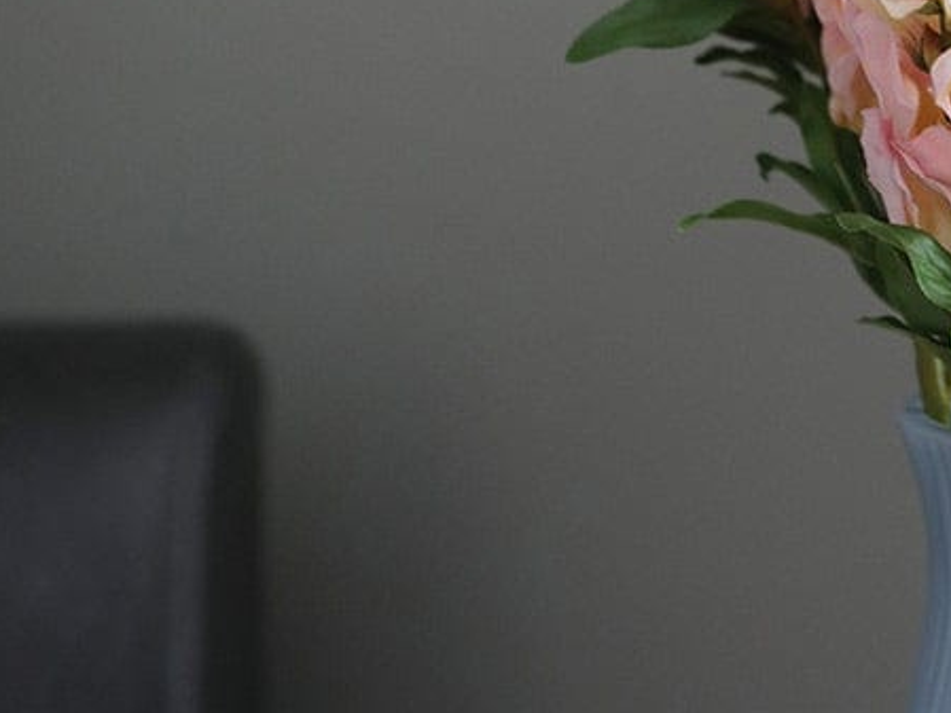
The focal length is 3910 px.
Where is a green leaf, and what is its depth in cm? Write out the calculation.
Position in the image: (659, 20)
Edge pixels: (570, 45), (750, 3)
Apparent span = sqrt((750 - 570)^2 + (45 - 3)^2) = 185 px
Real span ≈ 5.7 cm
Depth = focal length * real span / apparent span = 3910 * 5.7 / 185 = 120.5 cm
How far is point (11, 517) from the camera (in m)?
1.423
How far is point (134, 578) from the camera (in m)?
1.432
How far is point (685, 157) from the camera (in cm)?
152.8
